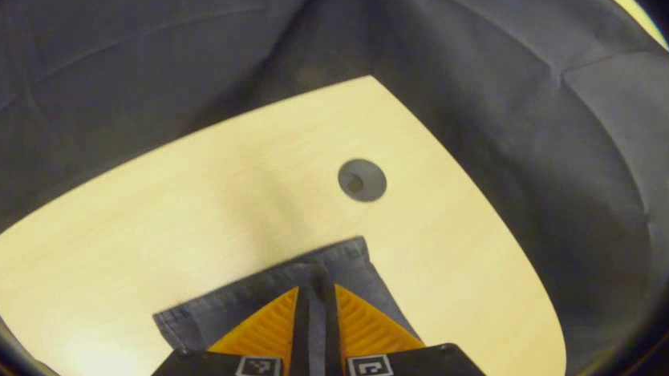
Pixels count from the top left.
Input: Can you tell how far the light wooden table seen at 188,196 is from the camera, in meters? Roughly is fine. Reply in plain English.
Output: The range from the camera to the light wooden table seen at 188,196 is 0.20 meters.
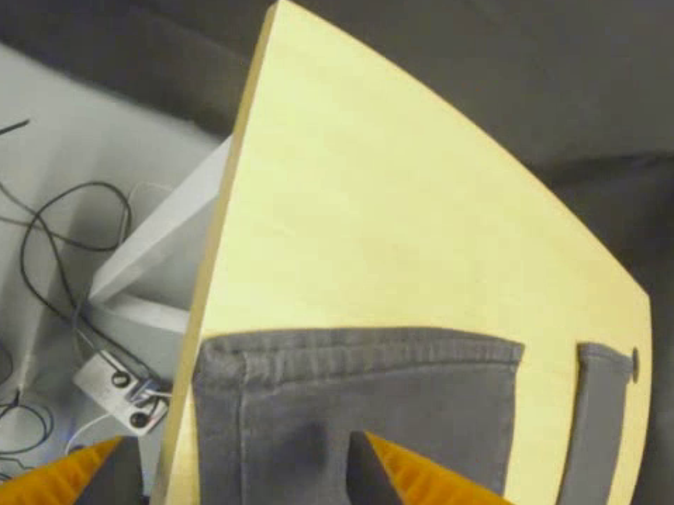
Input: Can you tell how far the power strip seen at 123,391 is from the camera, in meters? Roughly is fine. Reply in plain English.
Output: The range from the camera to the power strip seen at 123,391 is 0.74 meters.
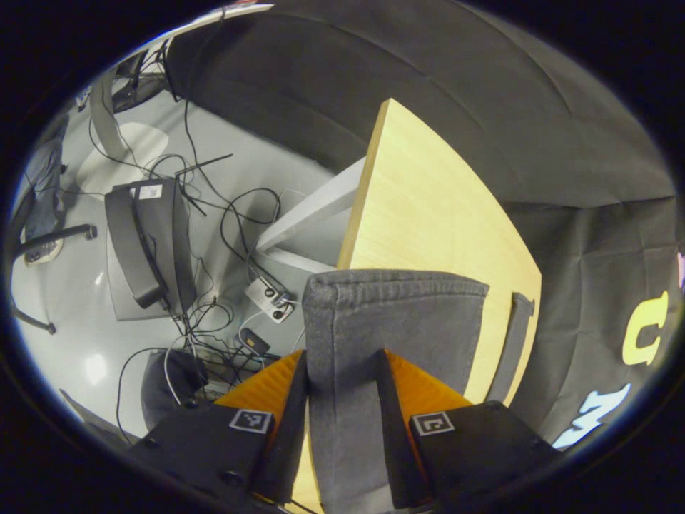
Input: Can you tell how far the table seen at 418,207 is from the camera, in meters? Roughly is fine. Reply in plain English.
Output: The range from the camera to the table seen at 418,207 is 0.19 meters.
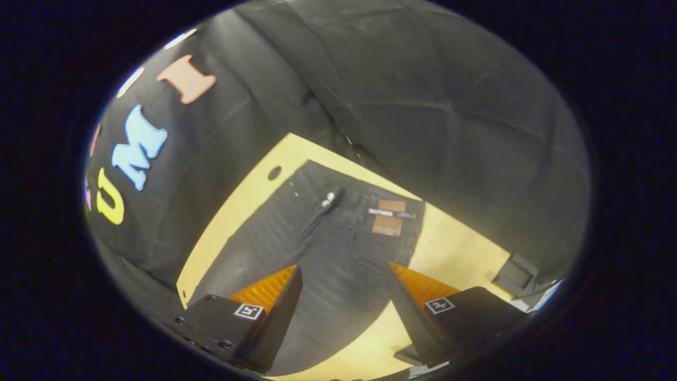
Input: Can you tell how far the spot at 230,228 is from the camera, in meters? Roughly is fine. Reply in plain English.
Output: The range from the camera to the spot at 230,228 is 0.43 meters.
